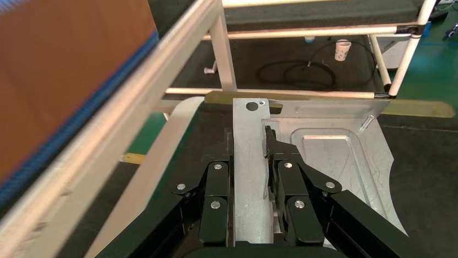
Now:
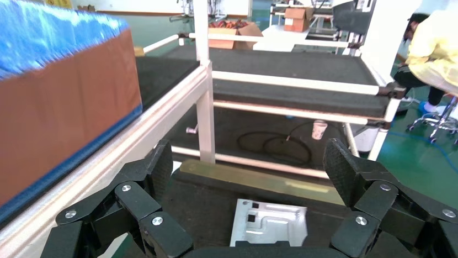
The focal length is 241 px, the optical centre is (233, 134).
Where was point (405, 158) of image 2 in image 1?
[440, 69]
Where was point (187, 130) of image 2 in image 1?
[205, 70]
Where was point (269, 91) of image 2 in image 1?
[284, 13]
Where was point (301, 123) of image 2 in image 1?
[322, 46]
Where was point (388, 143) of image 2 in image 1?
[420, 55]
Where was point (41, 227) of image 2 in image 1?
[98, 145]
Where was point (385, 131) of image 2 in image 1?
[418, 37]
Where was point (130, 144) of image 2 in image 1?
[155, 72]
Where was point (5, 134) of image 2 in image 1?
[48, 56]
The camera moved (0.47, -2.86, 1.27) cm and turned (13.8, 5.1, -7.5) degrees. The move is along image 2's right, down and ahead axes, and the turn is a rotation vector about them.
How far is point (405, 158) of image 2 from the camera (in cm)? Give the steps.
In image 1: (440, 69)
Lens distortion: small
Without the rotation = (440, 69) rotated by (-13.8, -5.1, 7.5) degrees = (404, 154)
Parallax in y = 154 - 158 = -4 px, too small to triangulate
Depth by eye ~ 187.7 cm
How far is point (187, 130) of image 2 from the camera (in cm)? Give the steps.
In image 1: (205, 70)
Lens distortion: small
Without the rotation = (205, 70) rotated by (-13.8, -5.1, 7.5) degrees = (189, 125)
Parallax in y = 125 - 130 = -5 px, too small to triangulate
Depth by eye ~ 132.1 cm
